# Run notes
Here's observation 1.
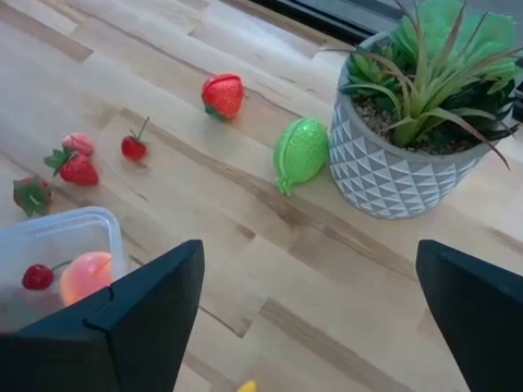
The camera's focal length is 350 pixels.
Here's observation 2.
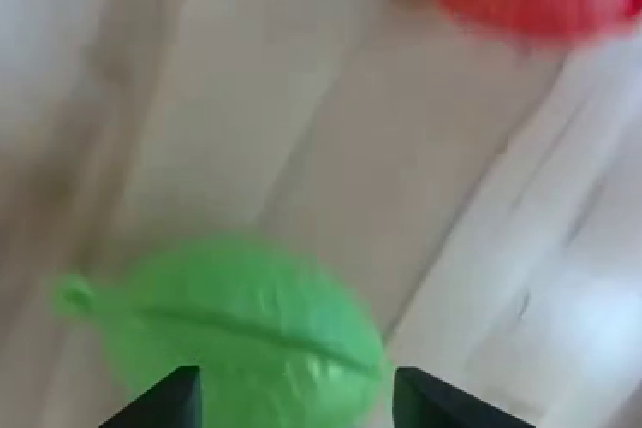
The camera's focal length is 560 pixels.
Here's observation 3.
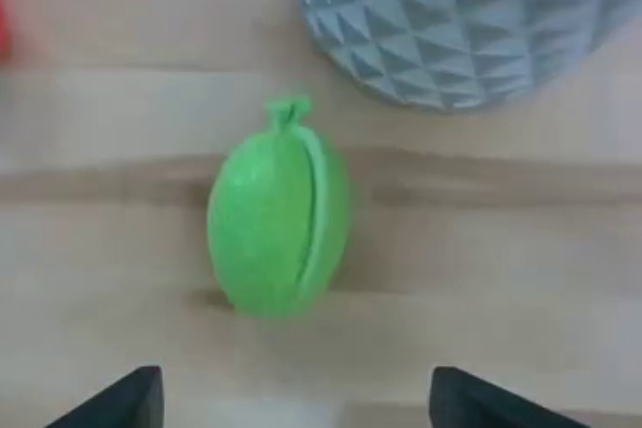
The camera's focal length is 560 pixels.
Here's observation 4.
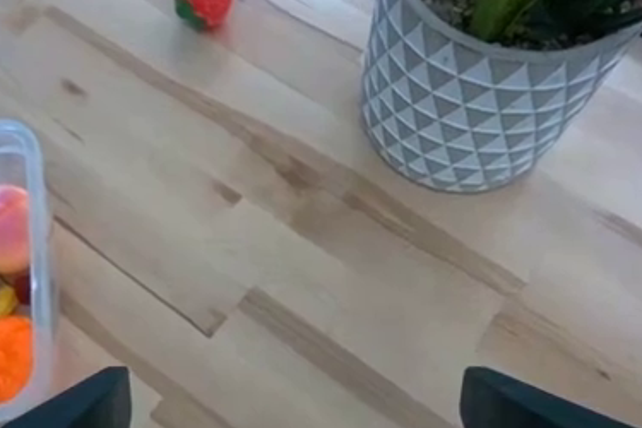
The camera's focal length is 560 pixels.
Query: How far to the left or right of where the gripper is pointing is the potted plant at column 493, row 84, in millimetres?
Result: Right by 103 mm.
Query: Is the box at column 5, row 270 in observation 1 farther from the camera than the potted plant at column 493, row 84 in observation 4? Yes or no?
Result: Yes.
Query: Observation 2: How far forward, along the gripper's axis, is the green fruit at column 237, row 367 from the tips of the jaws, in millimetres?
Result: 14 mm.
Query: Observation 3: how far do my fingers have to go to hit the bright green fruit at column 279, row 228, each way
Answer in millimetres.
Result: Left by 4 mm / up by 12 mm / forward by 85 mm.
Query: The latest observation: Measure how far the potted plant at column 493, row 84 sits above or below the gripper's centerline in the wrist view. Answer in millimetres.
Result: Up by 58 mm.
